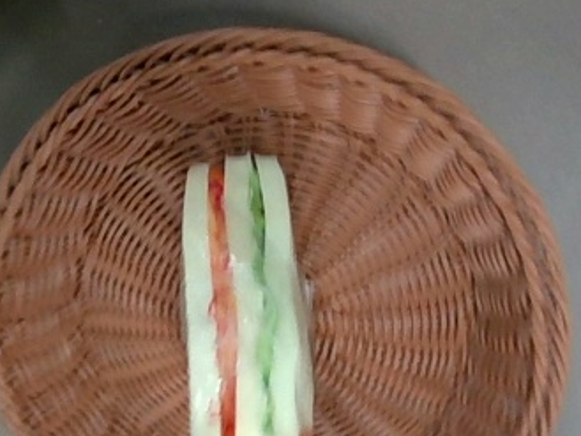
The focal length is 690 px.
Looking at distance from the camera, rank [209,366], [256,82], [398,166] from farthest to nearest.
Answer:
[398,166] → [256,82] → [209,366]

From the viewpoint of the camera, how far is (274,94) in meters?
0.332

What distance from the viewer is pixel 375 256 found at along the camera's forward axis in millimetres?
351

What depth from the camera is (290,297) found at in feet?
0.978

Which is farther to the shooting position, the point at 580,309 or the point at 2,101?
the point at 2,101

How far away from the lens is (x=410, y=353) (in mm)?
357

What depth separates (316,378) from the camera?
0.363 m

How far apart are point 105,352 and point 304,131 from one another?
167 millimetres

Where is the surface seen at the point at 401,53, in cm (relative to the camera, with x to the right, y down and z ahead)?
(5.4, -7.8, 34.6)

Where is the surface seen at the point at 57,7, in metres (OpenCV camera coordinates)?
(-0.120, -0.107, 0.366)

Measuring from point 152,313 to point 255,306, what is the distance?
0.344ft

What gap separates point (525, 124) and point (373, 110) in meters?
0.081

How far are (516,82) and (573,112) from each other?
0.101 ft

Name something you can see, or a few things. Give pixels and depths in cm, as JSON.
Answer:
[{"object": "basket", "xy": [449, 299], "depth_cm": 35.1}, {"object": "sandwich", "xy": [246, 318], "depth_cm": 28.6}]

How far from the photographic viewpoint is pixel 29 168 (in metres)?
0.323

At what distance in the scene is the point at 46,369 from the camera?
0.370m

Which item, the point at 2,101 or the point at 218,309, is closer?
the point at 218,309

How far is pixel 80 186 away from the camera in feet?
1.154
